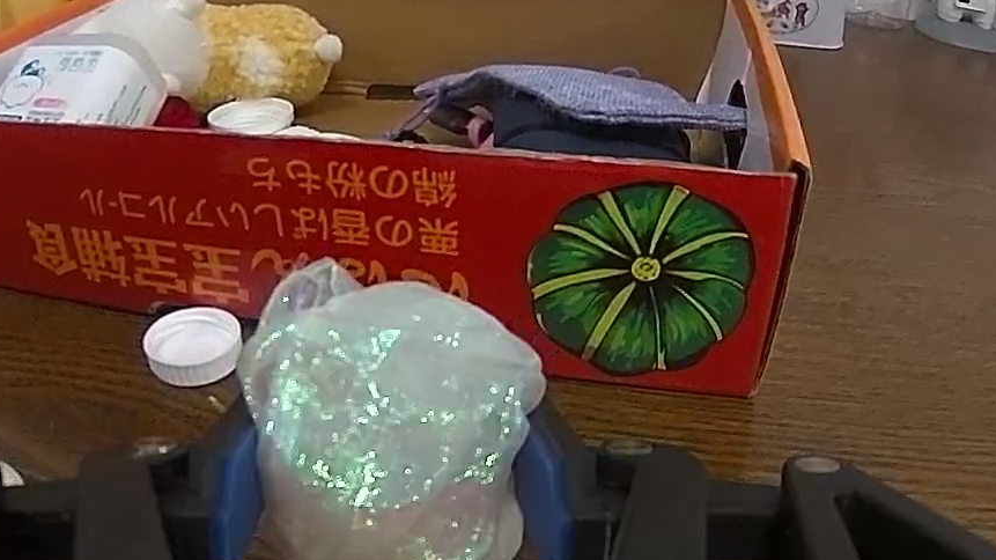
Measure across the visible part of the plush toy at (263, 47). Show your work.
Actual size ≈ 4.7 cm
Edge pixels: (262, 3), (265, 96)
Apparent size = √((265 - 262)² + (96 - 3)²) = 93 px
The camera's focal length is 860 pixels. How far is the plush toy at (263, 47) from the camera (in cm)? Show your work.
Depth = focal length · actual size / apparent size = 860 · 4.7 / 93 = 43.5 cm
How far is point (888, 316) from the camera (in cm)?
25.4
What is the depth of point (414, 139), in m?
0.354
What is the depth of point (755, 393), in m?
0.227
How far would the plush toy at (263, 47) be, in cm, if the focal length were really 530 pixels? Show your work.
Depth = focal length · actual size / apparent size = 530 · 4.7 / 93 = 26.8 cm
